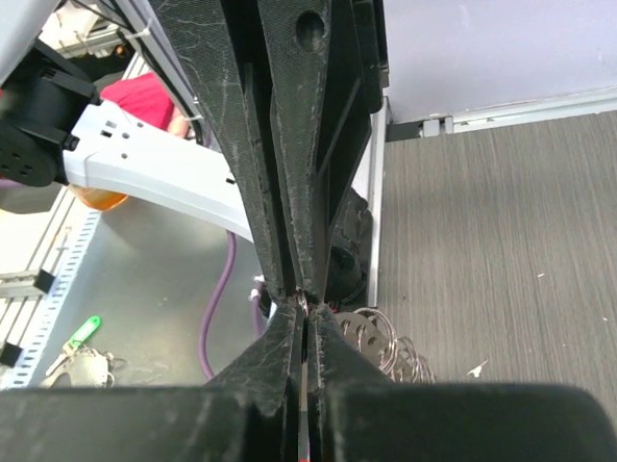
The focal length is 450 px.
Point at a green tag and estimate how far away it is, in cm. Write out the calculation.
Position in the image: (79, 337)
Endpoints: (71, 345), (99, 318)
Size in pixels = sqrt((99 - 71)^2 + (345 - 318)^2) = 39 px
Actual size ≈ 5.0 cm
Depth = focal length * actual size / size in pixels = 450 * 5.0 / 39 = 57.7 cm
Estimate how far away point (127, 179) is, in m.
0.365
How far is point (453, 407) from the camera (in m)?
0.034
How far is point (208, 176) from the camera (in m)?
0.377
